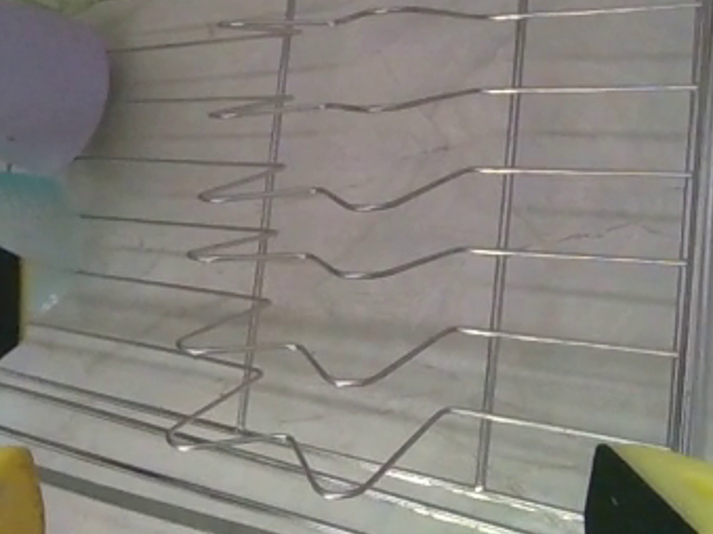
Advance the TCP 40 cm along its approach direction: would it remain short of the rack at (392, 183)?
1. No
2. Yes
1. No
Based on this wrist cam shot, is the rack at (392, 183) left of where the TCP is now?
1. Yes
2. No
2. No
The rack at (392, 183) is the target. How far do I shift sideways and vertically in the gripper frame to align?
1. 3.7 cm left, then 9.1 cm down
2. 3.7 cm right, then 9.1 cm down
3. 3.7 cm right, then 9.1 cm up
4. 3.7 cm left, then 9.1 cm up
2. 3.7 cm right, then 9.1 cm down
